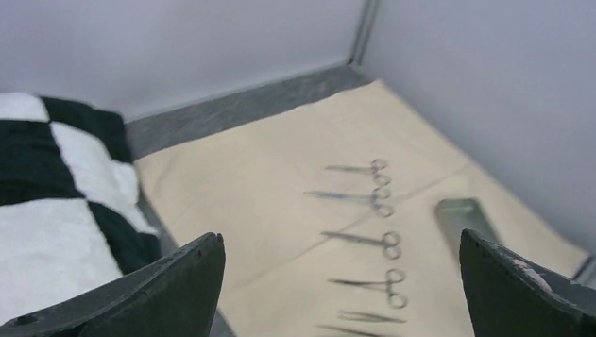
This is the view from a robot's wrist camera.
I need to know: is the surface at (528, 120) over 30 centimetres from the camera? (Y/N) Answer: Y
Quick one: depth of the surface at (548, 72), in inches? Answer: 27.7 inches
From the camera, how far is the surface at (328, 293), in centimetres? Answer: 59.7 centimetres
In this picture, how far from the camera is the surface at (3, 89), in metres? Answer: 0.662 metres
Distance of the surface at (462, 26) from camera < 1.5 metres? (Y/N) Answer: Y
